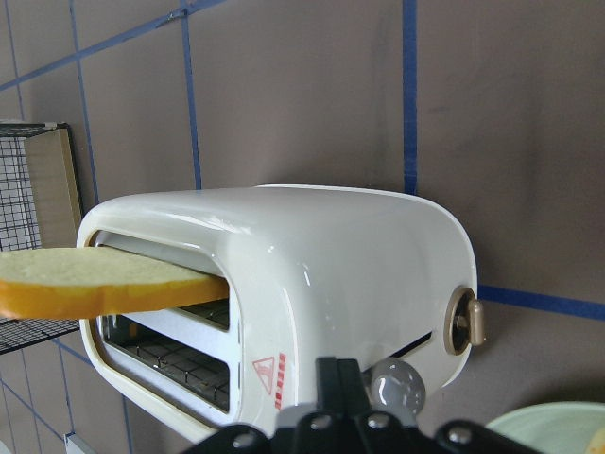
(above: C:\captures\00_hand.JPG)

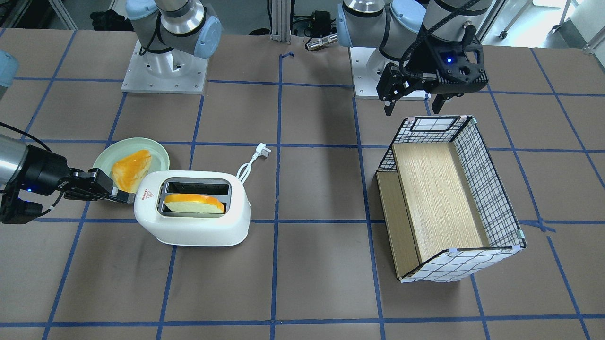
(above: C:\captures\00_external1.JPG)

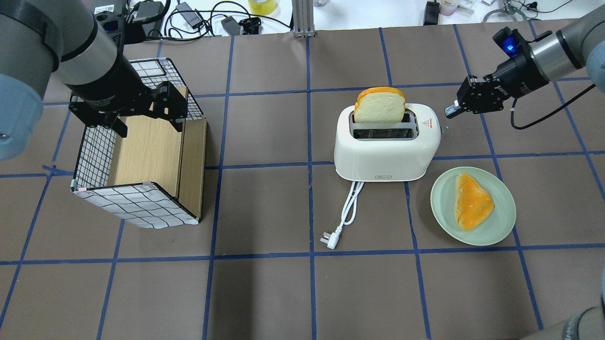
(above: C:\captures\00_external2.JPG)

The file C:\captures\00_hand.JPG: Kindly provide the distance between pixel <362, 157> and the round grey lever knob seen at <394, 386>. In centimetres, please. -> Around 19.7 centimetres
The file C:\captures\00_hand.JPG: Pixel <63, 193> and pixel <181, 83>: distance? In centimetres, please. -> Around 32.0 centimetres
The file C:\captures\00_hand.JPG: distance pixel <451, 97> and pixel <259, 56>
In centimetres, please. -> Around 18.0 centimetres
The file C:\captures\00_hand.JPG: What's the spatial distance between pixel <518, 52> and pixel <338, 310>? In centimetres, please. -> Around 19.0 centimetres
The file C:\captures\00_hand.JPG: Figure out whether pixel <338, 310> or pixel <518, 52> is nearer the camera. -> Pixel <338, 310>
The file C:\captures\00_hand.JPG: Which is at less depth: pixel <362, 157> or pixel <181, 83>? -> Pixel <362, 157>
